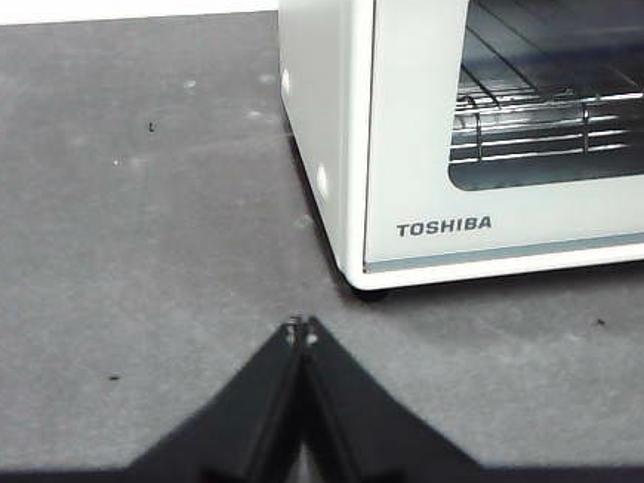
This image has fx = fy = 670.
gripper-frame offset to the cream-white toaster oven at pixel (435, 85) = Right by 4.8 cm / up by 2.5 cm / forward by 14.2 cm
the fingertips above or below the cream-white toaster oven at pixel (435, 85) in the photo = Below
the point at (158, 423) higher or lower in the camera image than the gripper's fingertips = Lower
